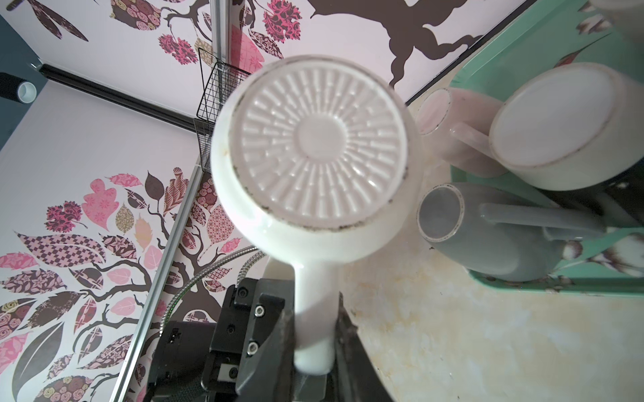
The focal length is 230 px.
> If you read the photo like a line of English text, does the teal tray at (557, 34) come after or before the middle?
after
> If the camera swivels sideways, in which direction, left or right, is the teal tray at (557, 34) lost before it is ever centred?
left
